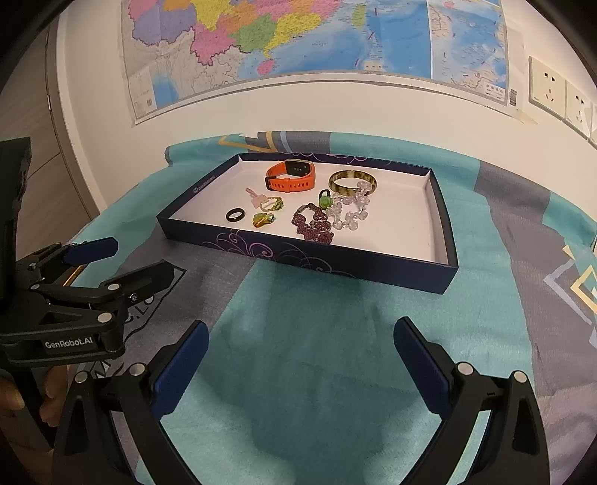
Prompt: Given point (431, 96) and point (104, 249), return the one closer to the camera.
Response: Point (104, 249)

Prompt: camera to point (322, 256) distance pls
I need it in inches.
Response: 6.8 inches

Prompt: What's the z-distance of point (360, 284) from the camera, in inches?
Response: 6.8 inches

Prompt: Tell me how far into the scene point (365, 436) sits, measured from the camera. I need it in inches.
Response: 3.7 inches

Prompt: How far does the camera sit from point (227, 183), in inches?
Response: 12.0 inches

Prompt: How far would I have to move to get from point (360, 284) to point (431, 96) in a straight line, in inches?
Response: 12.3 inches

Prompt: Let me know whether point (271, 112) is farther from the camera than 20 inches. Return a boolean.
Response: False

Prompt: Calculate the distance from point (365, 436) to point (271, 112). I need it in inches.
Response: 18.3 inches

